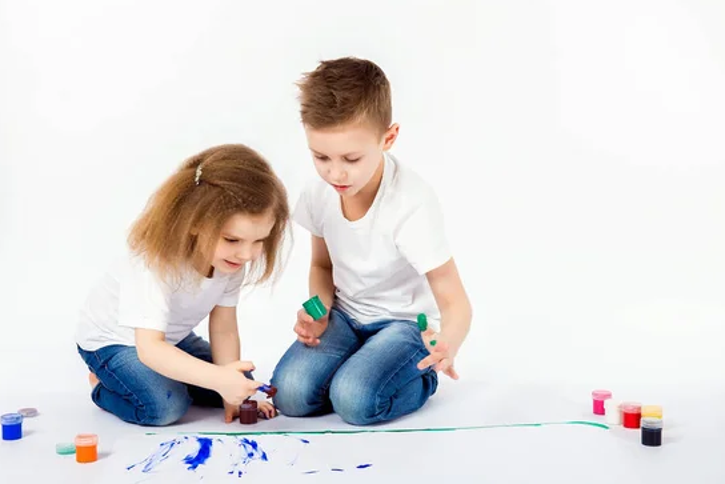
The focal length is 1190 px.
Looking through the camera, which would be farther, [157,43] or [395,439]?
[157,43]

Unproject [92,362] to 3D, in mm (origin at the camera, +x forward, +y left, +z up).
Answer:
(2845, 647, -288)

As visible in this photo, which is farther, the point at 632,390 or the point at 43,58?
the point at 43,58

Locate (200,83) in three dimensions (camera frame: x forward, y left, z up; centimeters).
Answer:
(404, 55, 54)

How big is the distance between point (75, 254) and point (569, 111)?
5.72ft

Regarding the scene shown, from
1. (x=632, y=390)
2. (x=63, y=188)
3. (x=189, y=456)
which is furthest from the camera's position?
(x=63, y=188)

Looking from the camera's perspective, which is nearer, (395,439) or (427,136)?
(395,439)

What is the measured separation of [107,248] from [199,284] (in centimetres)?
124

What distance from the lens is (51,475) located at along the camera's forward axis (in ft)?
7.64

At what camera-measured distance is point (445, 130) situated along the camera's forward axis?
160 inches

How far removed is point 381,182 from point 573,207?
1.34 metres

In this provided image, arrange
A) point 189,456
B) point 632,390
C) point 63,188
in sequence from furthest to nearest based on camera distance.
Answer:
point 63,188, point 632,390, point 189,456

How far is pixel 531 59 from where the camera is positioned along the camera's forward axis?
163 inches

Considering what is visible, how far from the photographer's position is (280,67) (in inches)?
158

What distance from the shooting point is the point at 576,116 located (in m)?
4.13

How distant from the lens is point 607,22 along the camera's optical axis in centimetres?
419

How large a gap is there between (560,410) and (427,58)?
1.67 m

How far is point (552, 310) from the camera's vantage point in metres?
3.61

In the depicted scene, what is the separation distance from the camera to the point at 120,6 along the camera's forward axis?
13.4ft

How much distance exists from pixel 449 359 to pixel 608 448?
0.41 meters

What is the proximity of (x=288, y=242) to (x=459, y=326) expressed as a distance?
581 millimetres

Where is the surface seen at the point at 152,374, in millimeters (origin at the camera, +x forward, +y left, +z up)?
(2732, 483, -304)

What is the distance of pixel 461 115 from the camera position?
408 centimetres
